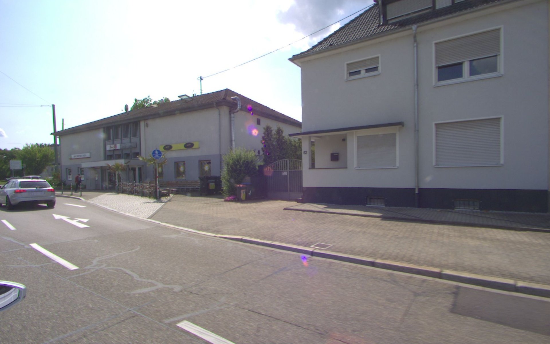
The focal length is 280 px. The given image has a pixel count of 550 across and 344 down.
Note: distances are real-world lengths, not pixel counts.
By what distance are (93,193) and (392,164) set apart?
2339 cm

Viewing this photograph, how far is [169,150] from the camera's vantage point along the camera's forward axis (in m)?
25.4

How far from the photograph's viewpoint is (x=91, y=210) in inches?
520

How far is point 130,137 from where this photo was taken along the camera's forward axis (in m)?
28.3

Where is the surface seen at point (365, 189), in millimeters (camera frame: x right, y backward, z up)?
(3808, -11895, -486)

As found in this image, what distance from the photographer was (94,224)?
31.1 ft

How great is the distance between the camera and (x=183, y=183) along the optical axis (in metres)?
24.0

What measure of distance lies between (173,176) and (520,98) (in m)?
23.6

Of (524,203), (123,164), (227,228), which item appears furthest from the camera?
(123,164)

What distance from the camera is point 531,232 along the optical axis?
6.71 meters

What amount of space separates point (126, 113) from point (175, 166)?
15.8 meters

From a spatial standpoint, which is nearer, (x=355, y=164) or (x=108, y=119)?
(x=355, y=164)

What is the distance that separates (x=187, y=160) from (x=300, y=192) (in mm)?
12595

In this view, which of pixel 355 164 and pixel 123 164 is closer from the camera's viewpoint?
pixel 355 164

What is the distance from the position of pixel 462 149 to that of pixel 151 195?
17.6 m

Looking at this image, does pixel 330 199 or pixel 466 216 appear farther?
pixel 330 199

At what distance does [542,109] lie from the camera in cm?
883

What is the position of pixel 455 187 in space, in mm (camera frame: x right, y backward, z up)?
(6506, -10181, -359)

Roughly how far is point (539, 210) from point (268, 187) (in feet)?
39.1

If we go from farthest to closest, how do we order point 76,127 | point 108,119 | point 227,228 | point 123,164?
point 76,127 > point 108,119 > point 123,164 > point 227,228

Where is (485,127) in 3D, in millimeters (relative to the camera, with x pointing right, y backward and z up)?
(7295, -9746, 1642)

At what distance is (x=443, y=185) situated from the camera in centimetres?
1039

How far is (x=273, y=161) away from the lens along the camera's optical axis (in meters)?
17.3
